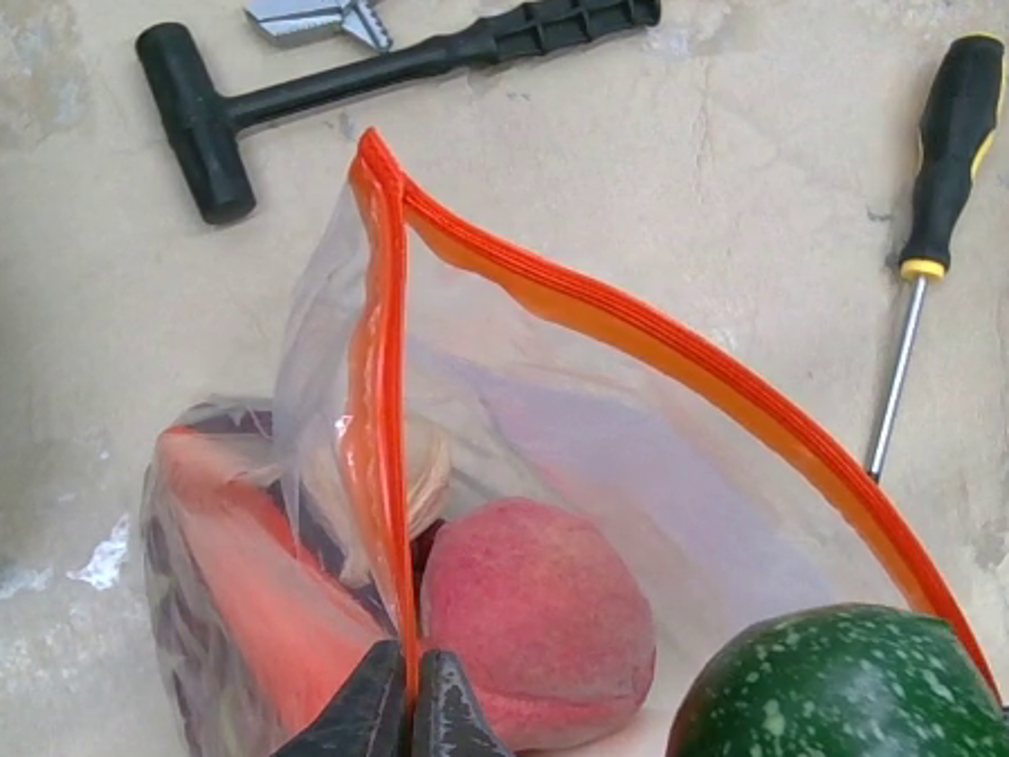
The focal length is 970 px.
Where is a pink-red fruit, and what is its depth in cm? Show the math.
Pixel: (533, 623)
Opposite edges: (458, 517), (624, 727)
Size in pixels = √((624 - 458)² + (727 - 517)²) = 268 px
Physical size ≈ 7.5 cm
Distance = focal length × physical size / size in pixels = 970 × 7.5 / 268 = 27.1 cm
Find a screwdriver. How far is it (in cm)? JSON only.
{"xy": [942, 162], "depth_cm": 39.5}
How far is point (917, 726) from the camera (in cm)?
8.6
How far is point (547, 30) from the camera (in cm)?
38.7
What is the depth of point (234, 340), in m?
0.373
